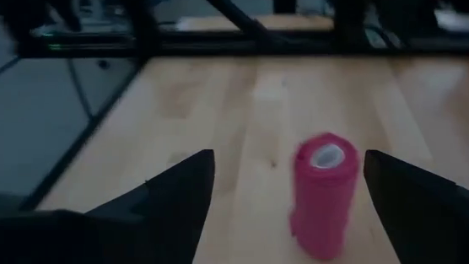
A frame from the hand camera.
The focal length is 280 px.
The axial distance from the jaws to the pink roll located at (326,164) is 0.057 m.
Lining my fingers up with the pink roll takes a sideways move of 0.030 m to the right.
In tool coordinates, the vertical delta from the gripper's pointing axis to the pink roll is 0.036 m down.
